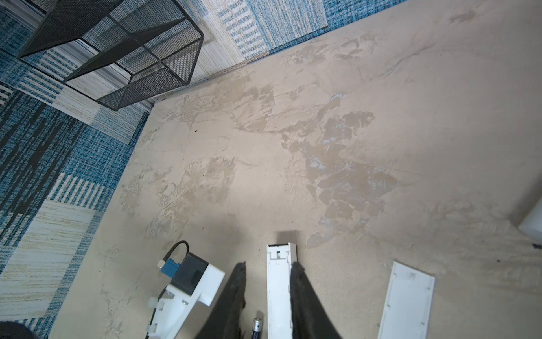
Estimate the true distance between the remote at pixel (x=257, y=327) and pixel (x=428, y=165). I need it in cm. approximately 23.8cm
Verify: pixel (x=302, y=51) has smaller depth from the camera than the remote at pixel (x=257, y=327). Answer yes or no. no
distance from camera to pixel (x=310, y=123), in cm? approximately 28.3cm
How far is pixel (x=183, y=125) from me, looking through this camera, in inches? approximately 18.7in
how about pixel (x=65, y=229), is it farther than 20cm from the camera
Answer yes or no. yes
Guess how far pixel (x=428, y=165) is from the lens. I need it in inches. approximately 7.5in
